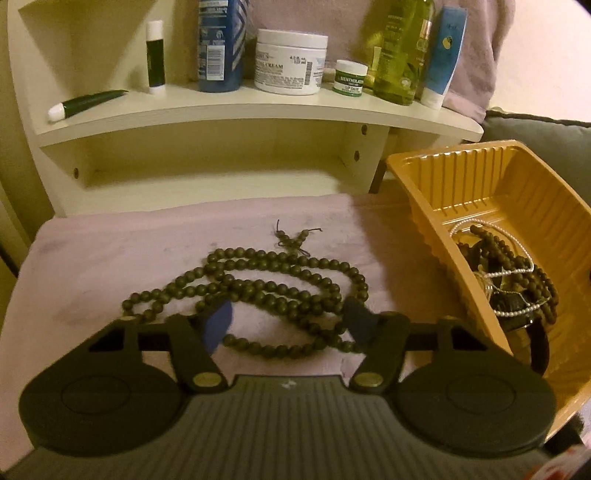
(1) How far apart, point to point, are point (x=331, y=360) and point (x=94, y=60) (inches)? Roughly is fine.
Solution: 14
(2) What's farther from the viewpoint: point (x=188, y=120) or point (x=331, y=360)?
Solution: point (x=188, y=120)
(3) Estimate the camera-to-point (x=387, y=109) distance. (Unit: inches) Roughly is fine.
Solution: 9
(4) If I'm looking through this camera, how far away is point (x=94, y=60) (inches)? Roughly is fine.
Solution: 7
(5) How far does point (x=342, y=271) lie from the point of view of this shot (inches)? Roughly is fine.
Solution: 8
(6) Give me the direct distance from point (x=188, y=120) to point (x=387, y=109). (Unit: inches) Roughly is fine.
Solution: 7
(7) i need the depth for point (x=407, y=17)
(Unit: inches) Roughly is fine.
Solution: 7
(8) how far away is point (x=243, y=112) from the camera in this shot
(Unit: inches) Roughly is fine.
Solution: 8
